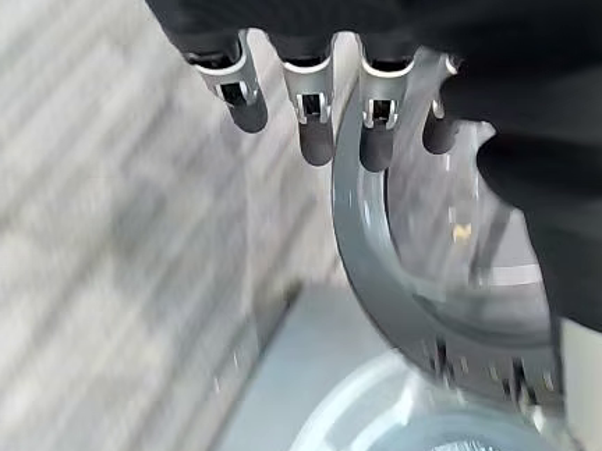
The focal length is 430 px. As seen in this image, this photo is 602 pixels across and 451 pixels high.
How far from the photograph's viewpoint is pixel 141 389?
2.232 feet

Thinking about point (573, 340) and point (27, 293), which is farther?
point (27, 293)

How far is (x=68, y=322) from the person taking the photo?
624 millimetres

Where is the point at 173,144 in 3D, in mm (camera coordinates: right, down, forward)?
(-185, -121, 682)

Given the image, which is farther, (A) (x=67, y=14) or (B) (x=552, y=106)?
(A) (x=67, y=14)

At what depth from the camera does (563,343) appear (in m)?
0.075

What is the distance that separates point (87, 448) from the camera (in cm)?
64.7

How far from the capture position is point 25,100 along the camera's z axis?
582 millimetres

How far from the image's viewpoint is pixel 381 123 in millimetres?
161

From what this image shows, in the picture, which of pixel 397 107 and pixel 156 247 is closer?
pixel 397 107

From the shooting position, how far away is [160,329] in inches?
27.18

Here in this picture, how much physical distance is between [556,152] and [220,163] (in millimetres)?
692

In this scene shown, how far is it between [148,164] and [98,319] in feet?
0.733

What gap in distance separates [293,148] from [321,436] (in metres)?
0.475

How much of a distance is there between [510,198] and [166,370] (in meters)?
0.713

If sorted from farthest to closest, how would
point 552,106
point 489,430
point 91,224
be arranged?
point 91,224, point 489,430, point 552,106

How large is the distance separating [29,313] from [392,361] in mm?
461

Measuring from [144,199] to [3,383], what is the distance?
27.8cm

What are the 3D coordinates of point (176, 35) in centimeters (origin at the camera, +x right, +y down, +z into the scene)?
(-3.0, -4.6, 11.1)

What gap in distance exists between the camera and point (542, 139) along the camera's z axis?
0.191 ft

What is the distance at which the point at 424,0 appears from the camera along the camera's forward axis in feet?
0.204

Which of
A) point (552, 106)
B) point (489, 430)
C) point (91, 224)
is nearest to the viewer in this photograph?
point (552, 106)

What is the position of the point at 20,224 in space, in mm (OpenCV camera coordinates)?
(-337, -1, 590)
